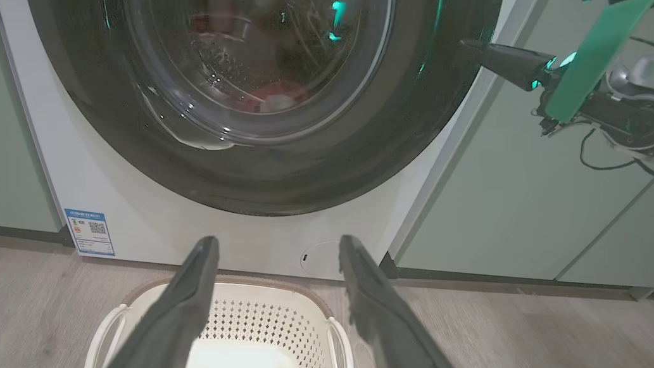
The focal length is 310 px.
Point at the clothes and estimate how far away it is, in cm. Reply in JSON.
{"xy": [264, 94], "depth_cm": 43.6}
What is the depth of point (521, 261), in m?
0.671
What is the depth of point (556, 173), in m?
0.519
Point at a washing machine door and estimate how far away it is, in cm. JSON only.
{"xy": [290, 180], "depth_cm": 46.1}
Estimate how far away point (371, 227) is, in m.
0.577
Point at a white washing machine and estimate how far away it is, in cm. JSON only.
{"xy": [150, 223], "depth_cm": 56.4}
